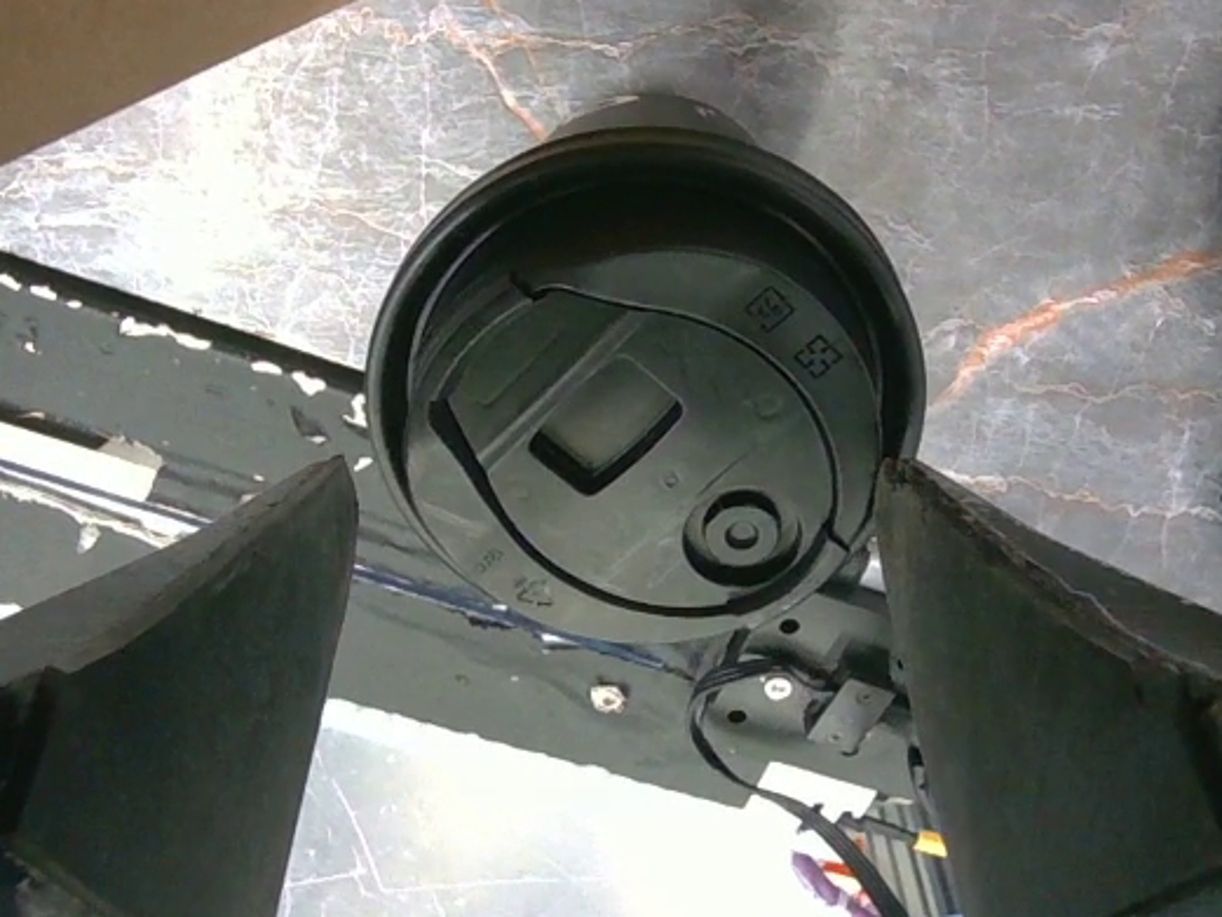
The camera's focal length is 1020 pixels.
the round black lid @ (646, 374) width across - 8.3 centimeters
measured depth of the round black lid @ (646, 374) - 14.5 centimeters
